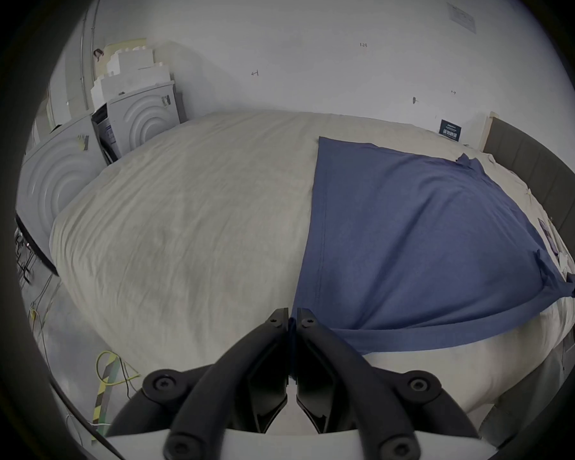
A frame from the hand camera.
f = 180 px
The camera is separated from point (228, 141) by 46.8 centimetres.
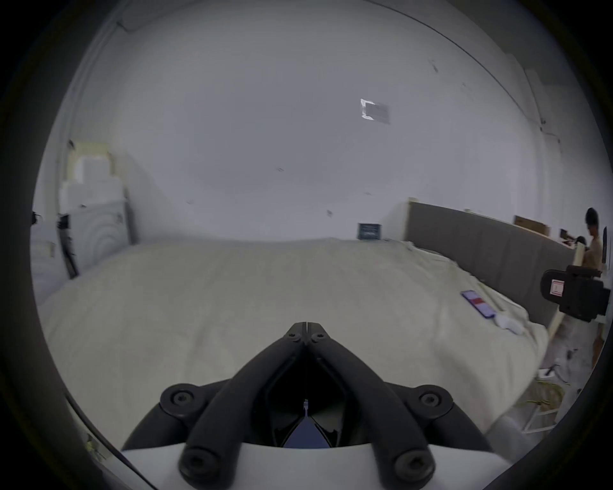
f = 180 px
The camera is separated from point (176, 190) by 103.5 centimetres.
